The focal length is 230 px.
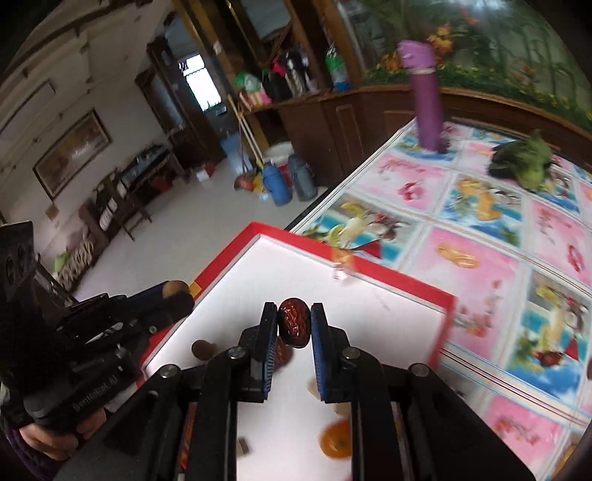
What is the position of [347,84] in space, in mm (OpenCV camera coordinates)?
(311, -958, 1037)

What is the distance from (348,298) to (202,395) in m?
0.178

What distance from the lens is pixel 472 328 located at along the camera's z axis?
14.8cm

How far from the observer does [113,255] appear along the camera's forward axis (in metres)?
2.544

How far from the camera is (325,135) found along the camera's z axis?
4.275 ft

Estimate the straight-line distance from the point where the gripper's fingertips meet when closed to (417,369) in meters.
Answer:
0.078

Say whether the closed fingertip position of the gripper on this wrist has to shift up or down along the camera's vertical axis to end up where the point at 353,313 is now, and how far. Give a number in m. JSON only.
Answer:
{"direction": "down", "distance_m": 0.022}

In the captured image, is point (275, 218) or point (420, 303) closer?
point (420, 303)

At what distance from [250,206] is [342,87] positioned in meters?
1.216

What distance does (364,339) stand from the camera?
7.06 inches

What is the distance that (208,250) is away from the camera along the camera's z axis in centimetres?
168.7

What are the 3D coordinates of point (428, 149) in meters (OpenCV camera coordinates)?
(0.259, -0.194, 0.352)

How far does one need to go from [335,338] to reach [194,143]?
3747 millimetres

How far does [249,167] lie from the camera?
215.5 cm

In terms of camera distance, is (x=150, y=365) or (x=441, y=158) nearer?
(x=150, y=365)

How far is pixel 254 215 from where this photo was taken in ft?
5.850

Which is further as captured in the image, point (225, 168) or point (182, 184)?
point (182, 184)

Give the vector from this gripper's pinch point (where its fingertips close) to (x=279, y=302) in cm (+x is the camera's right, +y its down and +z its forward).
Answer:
(-1.5, 1.8, 10.4)

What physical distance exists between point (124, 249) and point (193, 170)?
1789 mm

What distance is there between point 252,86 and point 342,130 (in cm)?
79.8

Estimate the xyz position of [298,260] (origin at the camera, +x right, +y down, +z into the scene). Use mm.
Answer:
(5, 12, 262)

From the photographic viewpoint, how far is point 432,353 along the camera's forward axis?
5.63 inches

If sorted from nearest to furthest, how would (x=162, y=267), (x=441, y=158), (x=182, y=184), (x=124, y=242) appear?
(x=441, y=158), (x=162, y=267), (x=124, y=242), (x=182, y=184)

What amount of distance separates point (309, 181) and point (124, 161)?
157.16 inches

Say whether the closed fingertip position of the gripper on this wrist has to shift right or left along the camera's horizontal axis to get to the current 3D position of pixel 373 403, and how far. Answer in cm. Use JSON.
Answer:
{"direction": "right", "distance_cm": 2.2}

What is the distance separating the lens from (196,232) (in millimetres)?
1950

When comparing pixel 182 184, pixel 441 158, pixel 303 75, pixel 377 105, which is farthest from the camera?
pixel 182 184
